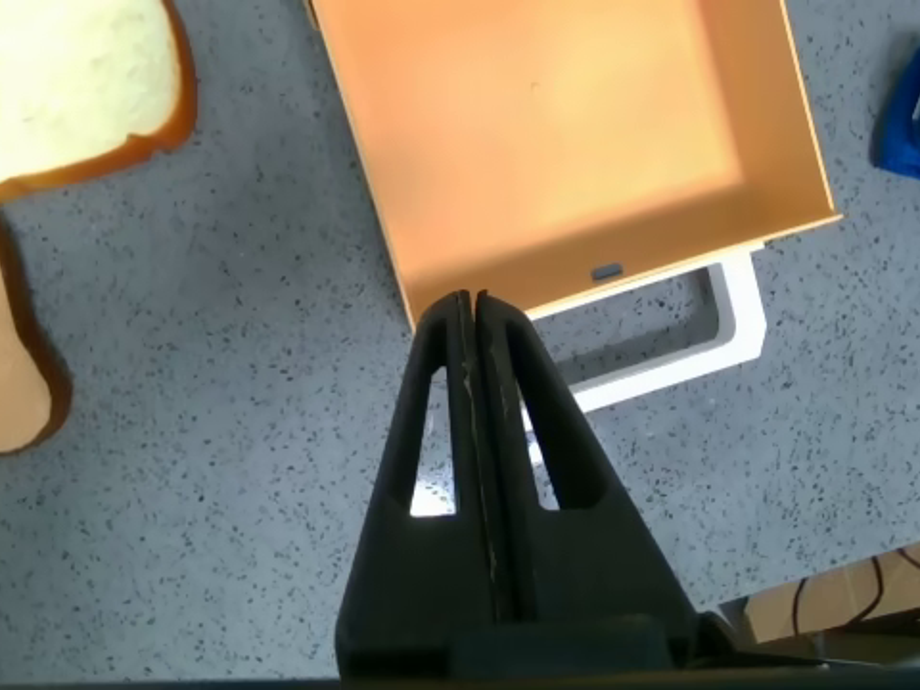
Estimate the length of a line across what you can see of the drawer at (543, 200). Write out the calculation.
True span ≈ 21.1 cm
Edges: (372, 200), (832, 200)
Apparent span = 832 - 372 = 460 px
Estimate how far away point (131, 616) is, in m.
0.33
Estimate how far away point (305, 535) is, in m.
0.33
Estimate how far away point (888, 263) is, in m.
0.33
